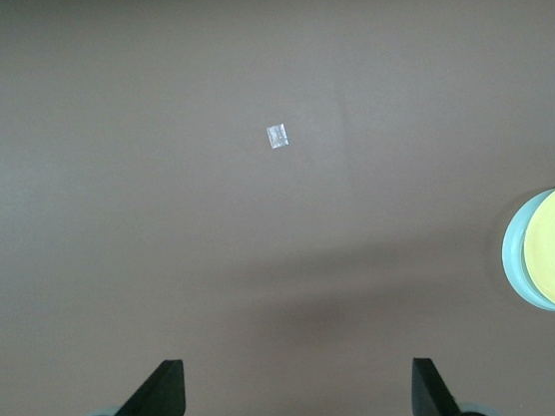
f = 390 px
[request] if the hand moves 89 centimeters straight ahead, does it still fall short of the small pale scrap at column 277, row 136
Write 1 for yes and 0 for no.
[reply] 0
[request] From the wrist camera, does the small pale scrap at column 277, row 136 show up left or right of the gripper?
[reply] The lateral correction needed for the small pale scrap at column 277, row 136 is to the left.
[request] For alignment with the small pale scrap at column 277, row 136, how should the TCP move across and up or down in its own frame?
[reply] The alignment correction needed for the small pale scrap at column 277, row 136 in the gripper's frame is 5.3 centimeters to the left and 14.7 centimeters up.
